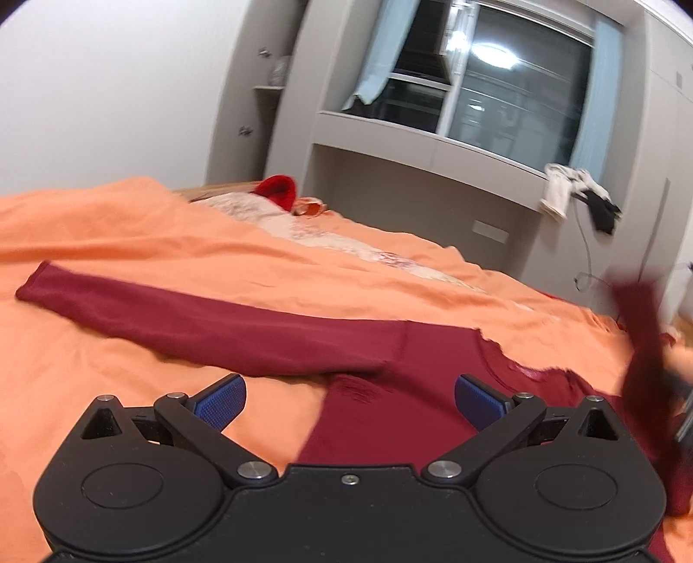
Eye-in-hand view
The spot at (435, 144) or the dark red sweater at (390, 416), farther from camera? spot at (435, 144)
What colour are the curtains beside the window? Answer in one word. Blue
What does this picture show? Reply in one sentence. A black robotic gripper is in front of a dark red long-sleeved garment spread out on an orange-covered bed, with a window and pale cabinets behind.
